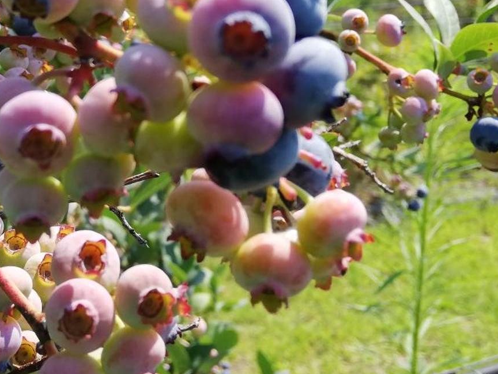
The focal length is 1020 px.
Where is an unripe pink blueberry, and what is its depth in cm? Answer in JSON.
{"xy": [205, 219], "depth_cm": 15.1}
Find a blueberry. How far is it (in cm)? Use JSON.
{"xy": [255, 165], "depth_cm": 14.0}
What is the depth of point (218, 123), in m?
0.137
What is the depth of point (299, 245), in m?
0.156
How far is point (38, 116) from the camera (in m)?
0.149
